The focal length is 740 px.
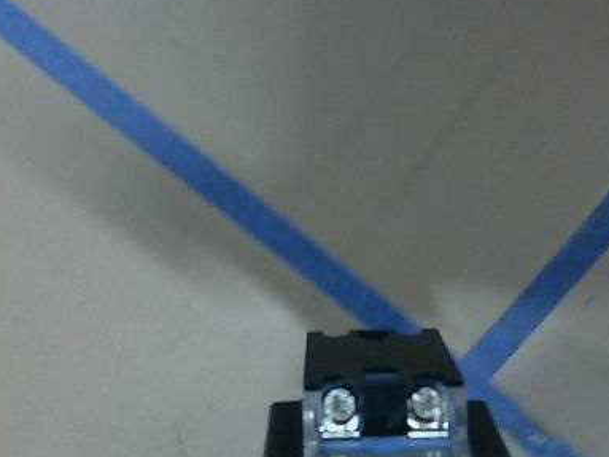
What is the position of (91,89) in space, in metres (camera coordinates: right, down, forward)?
(-0.060, -0.039, 0.206)

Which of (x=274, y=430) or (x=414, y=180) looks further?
(x=414, y=180)

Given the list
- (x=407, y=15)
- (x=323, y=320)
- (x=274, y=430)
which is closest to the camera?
(x=274, y=430)

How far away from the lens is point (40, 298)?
0.724 feet

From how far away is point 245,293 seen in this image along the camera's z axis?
0.703 feet

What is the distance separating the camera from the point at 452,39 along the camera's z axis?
193mm

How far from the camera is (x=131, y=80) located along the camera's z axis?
204 mm

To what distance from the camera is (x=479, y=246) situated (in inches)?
8.06

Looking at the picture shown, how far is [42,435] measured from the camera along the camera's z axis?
0.230 metres

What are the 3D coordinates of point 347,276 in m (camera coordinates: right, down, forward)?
(0.012, 0.013, 0.210)

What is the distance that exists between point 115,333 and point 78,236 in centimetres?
3.1

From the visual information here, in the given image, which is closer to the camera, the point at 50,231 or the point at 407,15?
the point at 407,15

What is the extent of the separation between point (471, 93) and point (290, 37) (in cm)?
5.1

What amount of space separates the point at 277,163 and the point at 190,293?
0.046 m

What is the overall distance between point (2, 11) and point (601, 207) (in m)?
0.174

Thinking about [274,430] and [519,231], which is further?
[519,231]

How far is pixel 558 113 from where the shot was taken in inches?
7.67

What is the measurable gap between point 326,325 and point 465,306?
40 mm

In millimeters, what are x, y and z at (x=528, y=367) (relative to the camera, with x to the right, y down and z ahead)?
(64, 39, 211)

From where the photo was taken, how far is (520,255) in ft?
0.670

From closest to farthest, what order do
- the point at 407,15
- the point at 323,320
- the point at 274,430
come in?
the point at 274,430 → the point at 407,15 → the point at 323,320

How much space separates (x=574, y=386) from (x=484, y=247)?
0.048 m

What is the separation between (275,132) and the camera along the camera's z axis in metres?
0.203
